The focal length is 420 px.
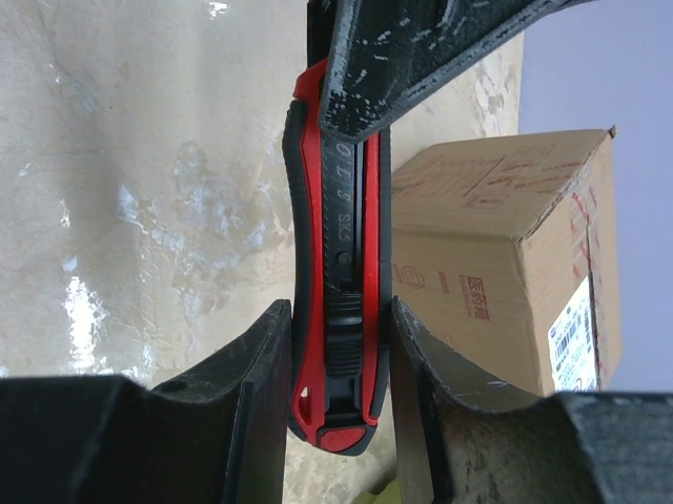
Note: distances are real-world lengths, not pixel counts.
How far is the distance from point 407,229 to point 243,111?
15.5 centimetres

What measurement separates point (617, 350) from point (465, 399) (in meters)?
0.454

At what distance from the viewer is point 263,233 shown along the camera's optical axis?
1.115 feet

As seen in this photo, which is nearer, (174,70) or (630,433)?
(630,433)

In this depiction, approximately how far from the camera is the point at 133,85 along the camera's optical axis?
0.261m

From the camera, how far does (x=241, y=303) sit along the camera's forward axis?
33.3 cm

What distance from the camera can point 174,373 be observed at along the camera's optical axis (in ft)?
0.987

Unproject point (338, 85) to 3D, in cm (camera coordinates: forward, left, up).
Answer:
(10.0, 0.2, 4.2)

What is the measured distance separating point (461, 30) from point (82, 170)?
9.51 inches

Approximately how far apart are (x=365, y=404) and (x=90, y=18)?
0.877ft

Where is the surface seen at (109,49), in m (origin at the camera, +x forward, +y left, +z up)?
(0.250, 0.144, 0.128)

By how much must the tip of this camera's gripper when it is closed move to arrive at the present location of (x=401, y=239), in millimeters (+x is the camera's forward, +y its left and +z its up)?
(173, -45, 32)

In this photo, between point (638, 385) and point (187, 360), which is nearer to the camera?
point (187, 360)

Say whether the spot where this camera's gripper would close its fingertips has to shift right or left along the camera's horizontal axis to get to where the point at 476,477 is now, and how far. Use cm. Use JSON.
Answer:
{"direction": "right", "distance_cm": 2.0}

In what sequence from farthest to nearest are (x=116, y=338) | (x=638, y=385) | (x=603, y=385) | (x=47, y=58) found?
1. (x=638, y=385)
2. (x=603, y=385)
3. (x=116, y=338)
4. (x=47, y=58)

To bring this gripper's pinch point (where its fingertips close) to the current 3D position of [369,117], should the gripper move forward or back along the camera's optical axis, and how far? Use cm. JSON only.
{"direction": "back", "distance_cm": 4.5}

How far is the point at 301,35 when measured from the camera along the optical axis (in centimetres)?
34.3

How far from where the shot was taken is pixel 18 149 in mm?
226

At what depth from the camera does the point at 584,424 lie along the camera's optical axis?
0.034 m

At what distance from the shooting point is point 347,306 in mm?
137

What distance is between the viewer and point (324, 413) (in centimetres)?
14.8

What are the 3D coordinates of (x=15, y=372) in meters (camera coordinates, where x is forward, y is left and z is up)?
(0.236, 0.190, -0.066)

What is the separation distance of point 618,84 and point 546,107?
0.092 m

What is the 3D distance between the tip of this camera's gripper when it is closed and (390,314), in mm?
24

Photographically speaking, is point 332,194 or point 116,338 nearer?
point 332,194

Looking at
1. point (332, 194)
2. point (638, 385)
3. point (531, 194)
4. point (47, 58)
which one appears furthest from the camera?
point (638, 385)

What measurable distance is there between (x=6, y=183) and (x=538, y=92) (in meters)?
0.648
